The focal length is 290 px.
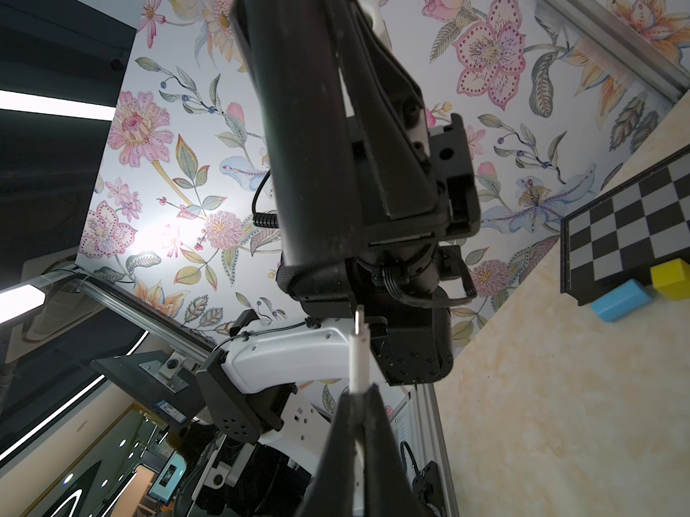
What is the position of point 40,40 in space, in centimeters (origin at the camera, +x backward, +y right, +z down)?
(-199.6, -204.9, -137.4)

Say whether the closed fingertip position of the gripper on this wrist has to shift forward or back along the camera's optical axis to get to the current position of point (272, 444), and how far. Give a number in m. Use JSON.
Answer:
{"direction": "forward", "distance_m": 0.267}

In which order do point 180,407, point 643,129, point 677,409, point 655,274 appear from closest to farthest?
point 677,409 → point 655,274 → point 643,129 → point 180,407

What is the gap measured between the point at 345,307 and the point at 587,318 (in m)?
0.410

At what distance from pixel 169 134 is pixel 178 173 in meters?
0.079

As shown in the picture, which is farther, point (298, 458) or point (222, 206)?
point (222, 206)

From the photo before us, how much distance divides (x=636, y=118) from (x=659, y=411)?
51.0cm

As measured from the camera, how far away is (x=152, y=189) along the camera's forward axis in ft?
2.288

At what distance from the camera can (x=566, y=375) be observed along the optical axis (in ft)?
1.311

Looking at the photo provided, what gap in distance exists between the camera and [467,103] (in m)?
0.551

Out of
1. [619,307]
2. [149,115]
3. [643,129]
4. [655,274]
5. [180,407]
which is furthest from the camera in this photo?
[180,407]

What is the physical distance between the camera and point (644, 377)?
1.031ft

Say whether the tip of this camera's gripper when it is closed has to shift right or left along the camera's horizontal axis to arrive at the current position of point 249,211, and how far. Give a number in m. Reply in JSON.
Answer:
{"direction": "left", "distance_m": 0.227}

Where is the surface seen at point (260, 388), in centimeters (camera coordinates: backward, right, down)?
(-30.4, -8.6, 12.3)

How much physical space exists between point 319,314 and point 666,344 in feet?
1.286

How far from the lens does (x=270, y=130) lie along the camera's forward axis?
74 mm

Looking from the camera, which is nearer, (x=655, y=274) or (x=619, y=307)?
(x=655, y=274)

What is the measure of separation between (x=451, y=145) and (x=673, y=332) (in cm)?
38.4

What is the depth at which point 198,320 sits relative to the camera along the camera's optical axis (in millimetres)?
796

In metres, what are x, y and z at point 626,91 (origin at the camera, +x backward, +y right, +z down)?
(-0.502, 0.526, -0.290)

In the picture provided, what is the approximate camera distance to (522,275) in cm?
63.9

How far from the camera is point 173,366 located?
2.590 feet

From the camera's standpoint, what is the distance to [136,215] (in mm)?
724

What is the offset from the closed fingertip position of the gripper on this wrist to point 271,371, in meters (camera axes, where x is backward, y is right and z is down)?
(-0.193, -0.076, 0.054)

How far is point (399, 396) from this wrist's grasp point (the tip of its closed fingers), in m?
0.772

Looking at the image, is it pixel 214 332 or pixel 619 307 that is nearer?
pixel 619 307

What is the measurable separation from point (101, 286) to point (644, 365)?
1075mm
